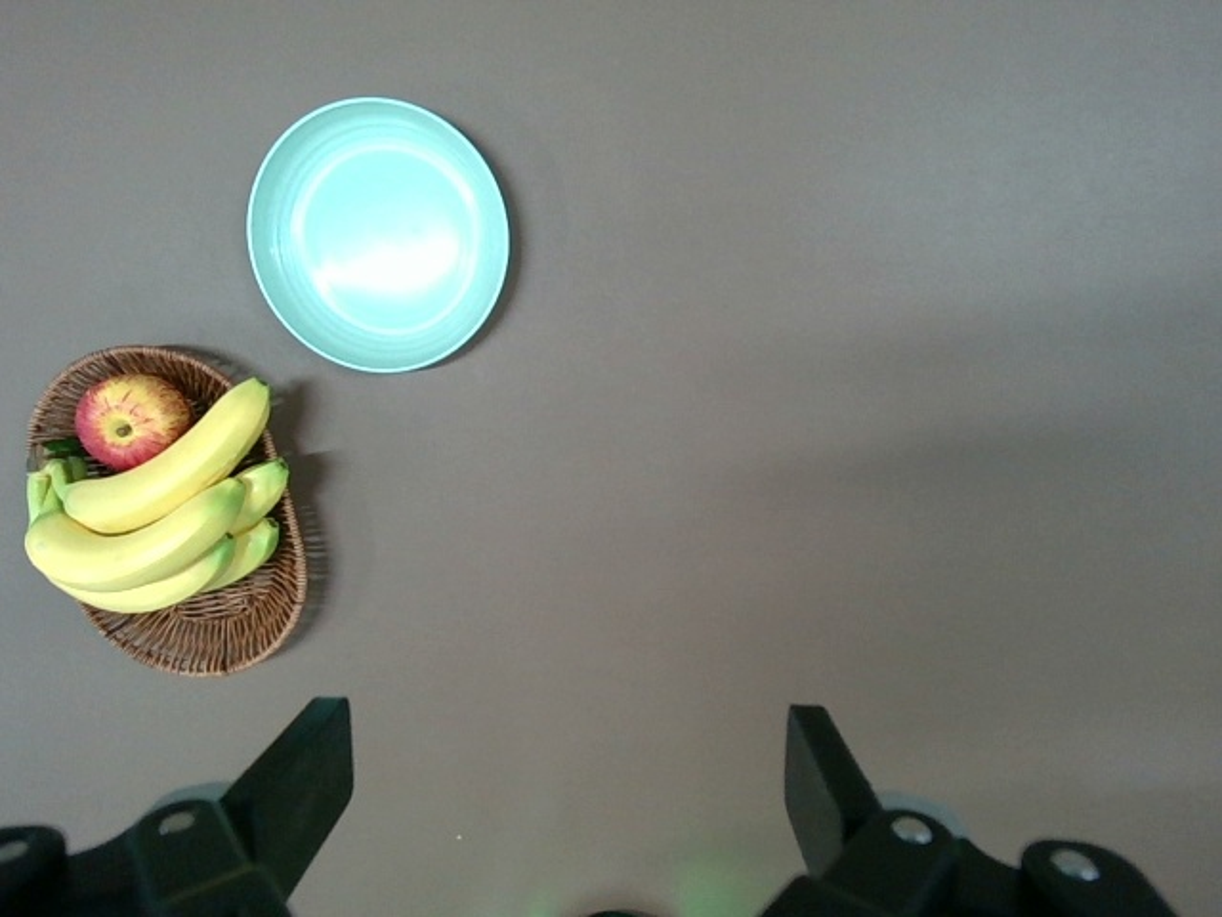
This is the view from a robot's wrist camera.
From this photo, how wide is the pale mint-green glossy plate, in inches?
roughly 7.8 inches
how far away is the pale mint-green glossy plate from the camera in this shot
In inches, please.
roughly 22.3 inches
